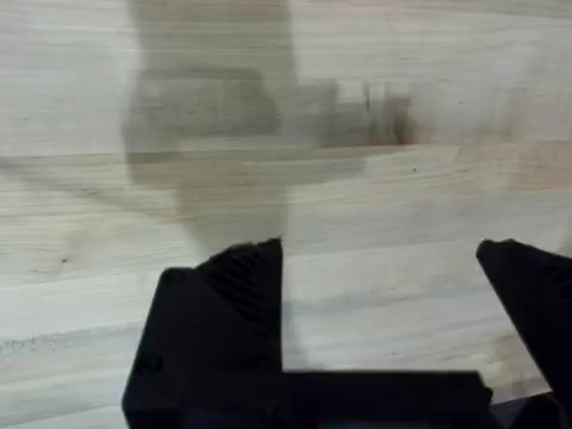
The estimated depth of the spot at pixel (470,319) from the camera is 457mm.
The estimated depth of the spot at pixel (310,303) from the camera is 379mm.
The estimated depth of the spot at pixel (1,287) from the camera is 290mm.
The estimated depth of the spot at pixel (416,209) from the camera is 360mm.
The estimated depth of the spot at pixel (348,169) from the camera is 323mm.
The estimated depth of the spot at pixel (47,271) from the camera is 294mm.
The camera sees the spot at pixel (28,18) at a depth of 223mm.
